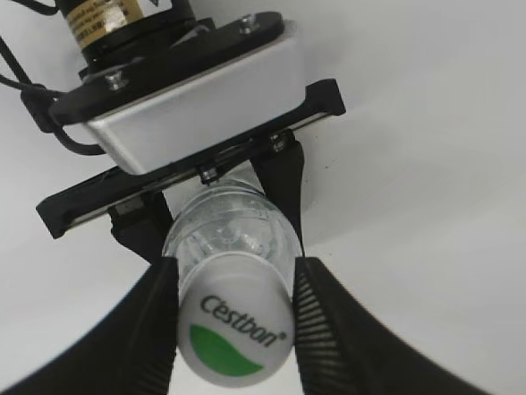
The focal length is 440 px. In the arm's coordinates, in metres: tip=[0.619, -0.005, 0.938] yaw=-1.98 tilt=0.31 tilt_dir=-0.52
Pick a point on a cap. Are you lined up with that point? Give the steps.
Cap: pixel (235, 330)
Going straight down, the gripper lands at: (237, 290)
Offset right in the picture ≈ -0.001 m
Offset up in the picture ≈ -0.003 m
Picture right, in the arm's axes = (cos(yaw), sin(yaw)) = (cos(-1.98), sin(-1.98)) = (-0.398, -0.917)
Picture up, in the arm's axes = (-sin(yaw), cos(yaw)) = (0.917, -0.398)
Move = offset right × picture right + offset up × picture up = -0.001 × (-0.398, -0.917) + (-0.003) × (0.917, -0.398) = (-0.002, 0.002) m
New position = tip + move = (0.619, -0.005) + (-0.002, 0.002) = (0.617, -0.003) m
Length of the move = √((-0.002)² + 0.002²) = 0.003 m
Lined up (within 0.02 m)? 0.003 < 0.02, so yes
